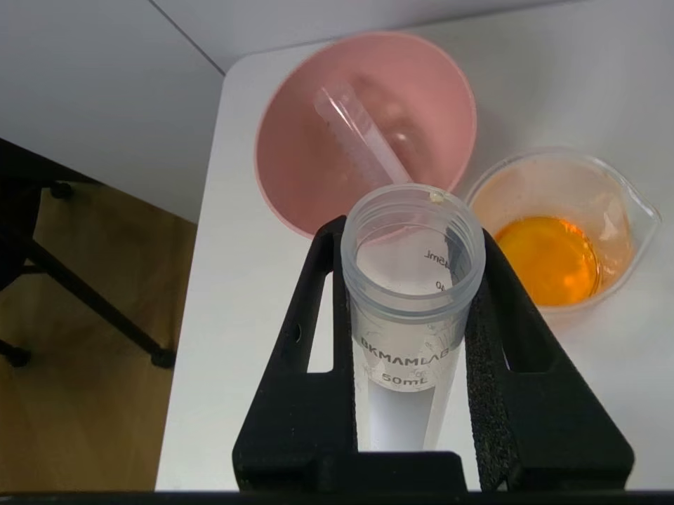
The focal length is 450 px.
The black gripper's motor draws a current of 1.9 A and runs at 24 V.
**In this picture, how far from the camera is the wood-toned floor seen at [59, 392] in centimeters? Answer in a sentence.**
The camera is 150.1 centimetres from the wood-toned floor seen at [59, 392].

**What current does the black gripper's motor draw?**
The black gripper's motor draws 1.9 A.

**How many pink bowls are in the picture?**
There is one pink bowl.

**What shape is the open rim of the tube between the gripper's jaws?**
Round, like a ring

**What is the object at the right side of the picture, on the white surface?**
It is a clear beaker with some orange liquid in it.

